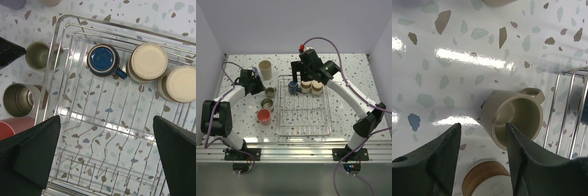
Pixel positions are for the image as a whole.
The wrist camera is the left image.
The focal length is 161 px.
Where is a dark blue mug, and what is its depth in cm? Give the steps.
Location: (101, 59)
Endpoints: (105, 76), (108, 45)
Apparent span = sqrt((108 - 105)^2 + (76 - 45)^2) = 31 px
Actual span ≈ 5.7 cm
Depth = focal length * actual span / apparent span = 161 * 5.7 / 31 = 29.6 cm
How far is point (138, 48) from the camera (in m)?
0.282
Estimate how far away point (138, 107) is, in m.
0.401
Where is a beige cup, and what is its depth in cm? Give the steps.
Location: (149, 61)
Endpoints: (133, 50), (159, 76)
Apparent span = sqrt((159 - 133)^2 + (76 - 50)^2) = 37 px
Actual span ≈ 6.4 cm
Depth = focal length * actual span / apparent span = 161 * 6.4 / 37 = 27.8 cm
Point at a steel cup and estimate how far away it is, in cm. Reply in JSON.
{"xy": [18, 100], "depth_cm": 39.8}
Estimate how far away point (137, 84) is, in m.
0.396
